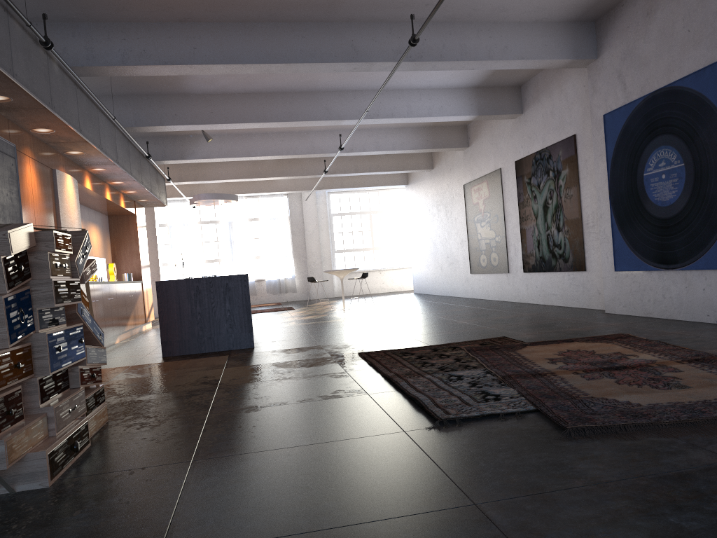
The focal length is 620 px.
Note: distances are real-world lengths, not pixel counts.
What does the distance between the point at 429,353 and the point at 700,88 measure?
4019 millimetres

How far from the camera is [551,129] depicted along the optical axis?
10.3 m

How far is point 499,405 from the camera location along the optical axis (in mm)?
3657

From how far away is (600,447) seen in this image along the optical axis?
9.18 ft

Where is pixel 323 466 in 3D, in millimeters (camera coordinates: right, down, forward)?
(-281, 846, 2856)

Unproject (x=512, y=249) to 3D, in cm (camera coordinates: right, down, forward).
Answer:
(251, -66, 1225)

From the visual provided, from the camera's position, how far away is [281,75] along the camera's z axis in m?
9.52

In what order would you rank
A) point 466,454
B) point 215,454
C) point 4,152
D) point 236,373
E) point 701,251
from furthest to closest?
point 701,251, point 236,373, point 4,152, point 215,454, point 466,454

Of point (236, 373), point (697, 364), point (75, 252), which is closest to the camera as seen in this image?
point (75, 252)

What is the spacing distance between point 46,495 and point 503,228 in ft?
35.3

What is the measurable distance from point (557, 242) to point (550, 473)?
8328mm

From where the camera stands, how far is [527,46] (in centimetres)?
819

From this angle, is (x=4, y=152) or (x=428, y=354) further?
(x=428, y=354)

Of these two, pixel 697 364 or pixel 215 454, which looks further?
pixel 697 364

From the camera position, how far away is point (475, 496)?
2.34 meters

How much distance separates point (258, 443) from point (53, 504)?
3.35ft

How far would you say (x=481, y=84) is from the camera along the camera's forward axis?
10918 mm

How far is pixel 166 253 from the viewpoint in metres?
21.0

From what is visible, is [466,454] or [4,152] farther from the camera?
[4,152]

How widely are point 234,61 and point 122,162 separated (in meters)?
3.08

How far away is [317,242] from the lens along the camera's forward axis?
71.5 ft

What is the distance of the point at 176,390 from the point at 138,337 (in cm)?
670

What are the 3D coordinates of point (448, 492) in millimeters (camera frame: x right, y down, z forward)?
(247, 812, 2397)
